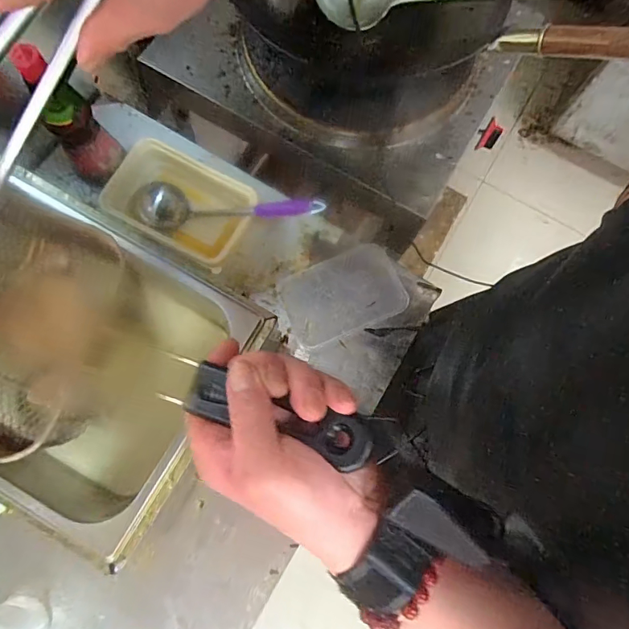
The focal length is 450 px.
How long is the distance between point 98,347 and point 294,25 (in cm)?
58.6

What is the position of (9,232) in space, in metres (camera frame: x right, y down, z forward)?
(-0.294, -0.079, 0.431)

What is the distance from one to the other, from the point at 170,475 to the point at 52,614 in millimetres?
286

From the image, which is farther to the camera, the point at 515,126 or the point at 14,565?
the point at 515,126

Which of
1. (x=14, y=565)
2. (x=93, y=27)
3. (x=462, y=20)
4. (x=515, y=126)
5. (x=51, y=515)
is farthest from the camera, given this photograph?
(x=515, y=126)

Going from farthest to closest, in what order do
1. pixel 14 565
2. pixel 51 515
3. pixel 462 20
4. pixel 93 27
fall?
pixel 462 20 > pixel 14 565 > pixel 51 515 > pixel 93 27

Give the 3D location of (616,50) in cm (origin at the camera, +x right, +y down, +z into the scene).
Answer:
(33.7, -29.5, 50.0)

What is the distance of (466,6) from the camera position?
25.59 inches

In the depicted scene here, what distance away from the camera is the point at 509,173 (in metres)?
1.645

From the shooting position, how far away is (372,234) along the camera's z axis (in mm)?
809

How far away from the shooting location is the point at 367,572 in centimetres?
24.7

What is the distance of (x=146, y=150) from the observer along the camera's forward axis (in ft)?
2.041

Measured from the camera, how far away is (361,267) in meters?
0.643

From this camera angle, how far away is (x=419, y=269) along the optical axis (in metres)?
1.411

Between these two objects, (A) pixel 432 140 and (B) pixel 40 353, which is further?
(A) pixel 432 140

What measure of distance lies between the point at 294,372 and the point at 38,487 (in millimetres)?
318

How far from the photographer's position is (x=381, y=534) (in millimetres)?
254

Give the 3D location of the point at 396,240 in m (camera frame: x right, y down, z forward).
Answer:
(0.149, -0.135, 0.811)

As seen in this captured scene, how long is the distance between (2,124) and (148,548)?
0.619 meters

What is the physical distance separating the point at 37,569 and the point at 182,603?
0.587ft

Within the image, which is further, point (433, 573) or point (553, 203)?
point (553, 203)

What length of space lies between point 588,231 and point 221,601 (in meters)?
1.592

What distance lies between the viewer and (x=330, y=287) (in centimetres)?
63.2
